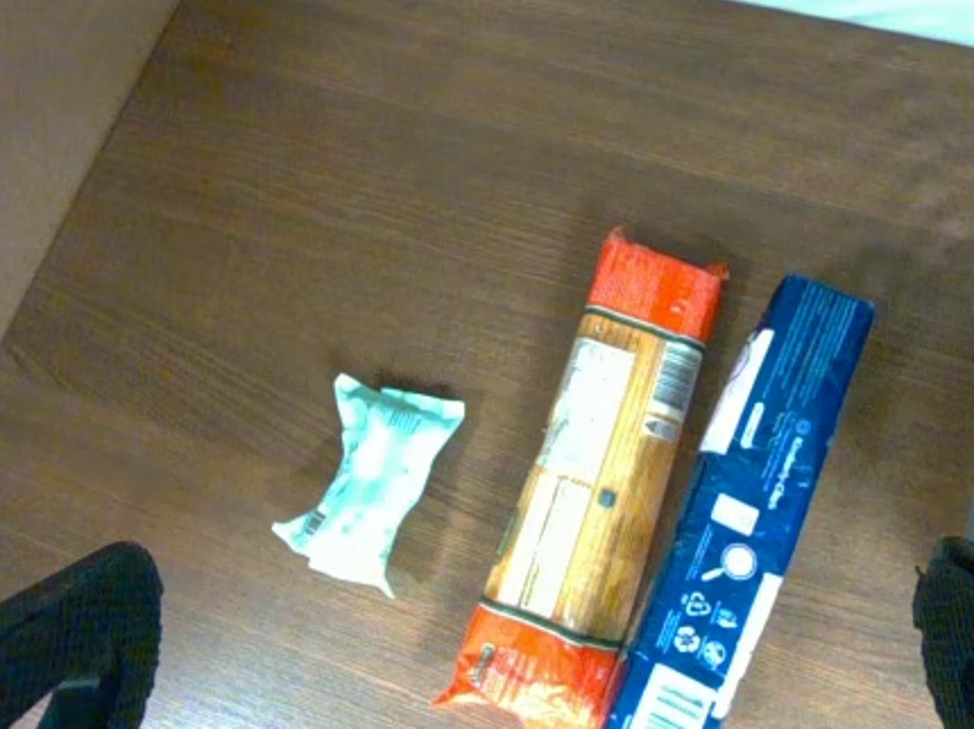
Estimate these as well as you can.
Prompt: If the pale green packet at [397, 424] is nudged a bit to the right in the camera view, does the horizontal gap between it and the orange pasta pack shrink? Answer in JSON.
Response: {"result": "yes"}

Prompt: With the origin at the orange pasta pack and x increasing to the left in the image, is the pale green packet at [397, 424]'s x coordinate negative or positive? Answer in JSON.
Response: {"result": "positive"}

Prompt: If the blue box at [775, 415] were pushed sideways toward the image's nearest edge, would it go left or right? Answer in JSON.
Response: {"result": "right"}

